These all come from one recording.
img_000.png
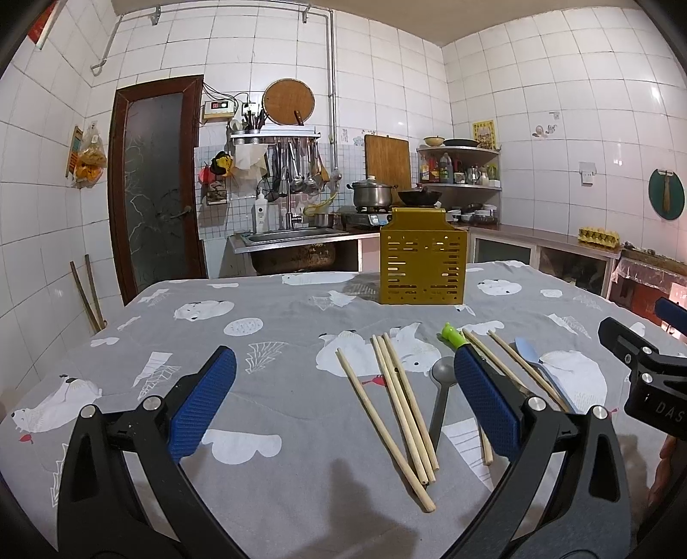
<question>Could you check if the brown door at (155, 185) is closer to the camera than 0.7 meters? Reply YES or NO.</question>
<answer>NO</answer>
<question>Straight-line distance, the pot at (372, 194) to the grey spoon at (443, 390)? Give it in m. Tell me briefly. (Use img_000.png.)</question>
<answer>approx 1.43 meters</answer>
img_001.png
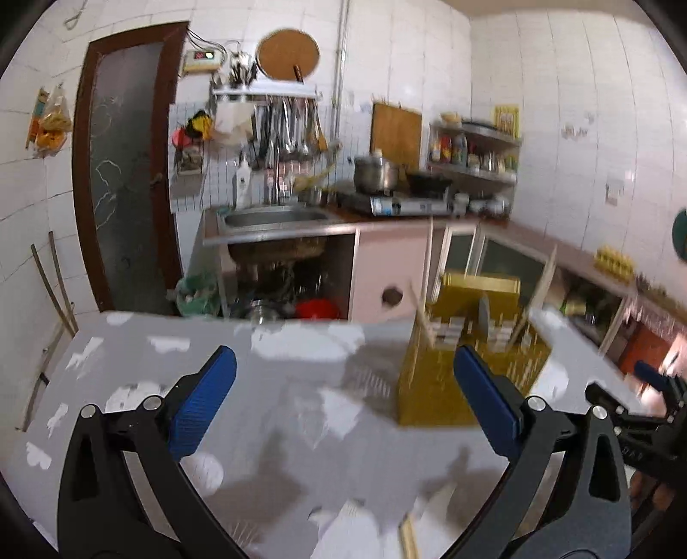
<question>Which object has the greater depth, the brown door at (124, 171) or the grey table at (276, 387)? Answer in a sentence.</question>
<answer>The brown door is farther.</answer>
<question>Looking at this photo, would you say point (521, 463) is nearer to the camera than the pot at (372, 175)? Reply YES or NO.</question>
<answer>YES</answer>
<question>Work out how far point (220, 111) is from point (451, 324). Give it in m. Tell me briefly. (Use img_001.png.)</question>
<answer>Just about 1.25 meters.</answer>
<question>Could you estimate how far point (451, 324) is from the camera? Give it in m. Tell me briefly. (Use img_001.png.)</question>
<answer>Maybe 0.29 meters.</answer>
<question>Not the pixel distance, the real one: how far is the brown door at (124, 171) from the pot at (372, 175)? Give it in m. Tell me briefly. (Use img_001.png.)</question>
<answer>Looks like 1.34 meters.</answer>
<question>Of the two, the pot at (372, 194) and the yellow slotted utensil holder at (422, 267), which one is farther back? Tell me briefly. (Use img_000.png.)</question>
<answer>the pot</answer>
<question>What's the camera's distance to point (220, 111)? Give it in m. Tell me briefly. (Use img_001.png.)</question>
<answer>Maybe 0.96 meters.</answer>
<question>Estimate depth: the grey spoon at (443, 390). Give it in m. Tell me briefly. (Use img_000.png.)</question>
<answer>Estimated at 0.23 meters.</answer>
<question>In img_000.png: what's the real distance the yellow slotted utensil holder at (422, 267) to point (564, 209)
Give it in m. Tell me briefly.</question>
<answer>Around 1.88 meters.</answer>
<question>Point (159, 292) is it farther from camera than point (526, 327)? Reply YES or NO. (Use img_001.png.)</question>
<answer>YES</answer>
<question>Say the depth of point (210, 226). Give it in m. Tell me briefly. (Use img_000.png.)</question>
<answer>Estimated at 1.50 meters.</answer>
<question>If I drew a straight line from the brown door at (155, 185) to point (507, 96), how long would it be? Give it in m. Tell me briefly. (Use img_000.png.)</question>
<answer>2.78 meters</answer>
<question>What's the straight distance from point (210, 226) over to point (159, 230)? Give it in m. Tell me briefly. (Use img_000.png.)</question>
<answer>~0.36 meters</answer>
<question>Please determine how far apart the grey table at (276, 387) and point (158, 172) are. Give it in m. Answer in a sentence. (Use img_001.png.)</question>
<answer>That's roughly 1.33 meters.</answer>
